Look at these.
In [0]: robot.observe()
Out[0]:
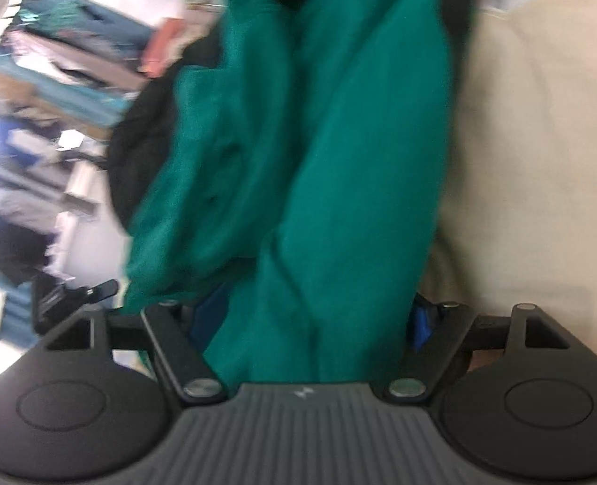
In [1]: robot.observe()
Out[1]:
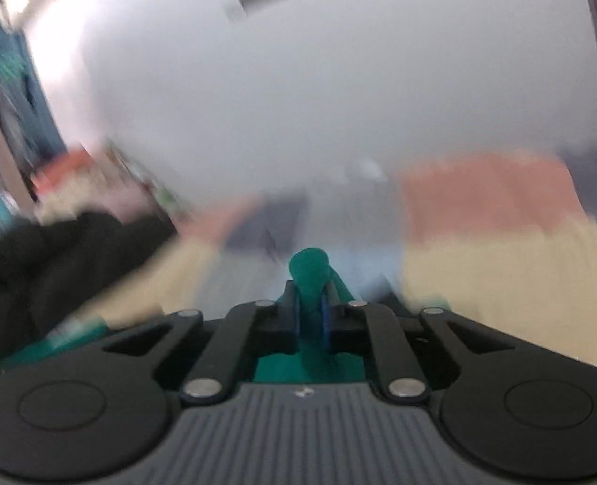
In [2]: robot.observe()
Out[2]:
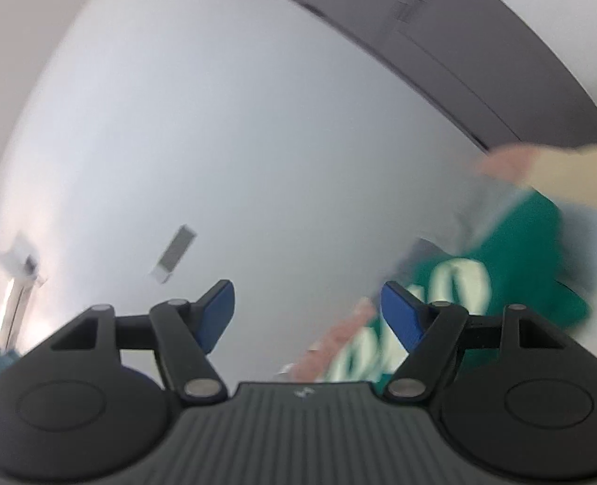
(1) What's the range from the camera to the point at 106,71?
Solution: 1501 millimetres.
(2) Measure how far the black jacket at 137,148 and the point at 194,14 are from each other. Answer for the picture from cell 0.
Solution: 1415 millimetres.
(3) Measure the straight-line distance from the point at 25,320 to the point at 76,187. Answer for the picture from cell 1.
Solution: 1285 millimetres.
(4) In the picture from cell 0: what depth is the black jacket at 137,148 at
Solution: 796 millimetres.
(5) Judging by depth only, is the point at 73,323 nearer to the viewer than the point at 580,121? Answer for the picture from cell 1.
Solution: Yes.
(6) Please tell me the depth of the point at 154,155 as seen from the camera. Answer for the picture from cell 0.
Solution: 755 millimetres.
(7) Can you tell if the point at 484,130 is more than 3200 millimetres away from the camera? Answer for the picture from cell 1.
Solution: No.
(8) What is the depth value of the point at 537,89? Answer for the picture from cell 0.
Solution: 127 millimetres.
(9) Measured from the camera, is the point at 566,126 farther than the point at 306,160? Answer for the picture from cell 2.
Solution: No.
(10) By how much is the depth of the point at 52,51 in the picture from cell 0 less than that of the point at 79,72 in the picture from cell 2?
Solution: 260 millimetres.
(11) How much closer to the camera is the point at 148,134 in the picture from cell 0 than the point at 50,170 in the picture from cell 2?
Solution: 762 millimetres.
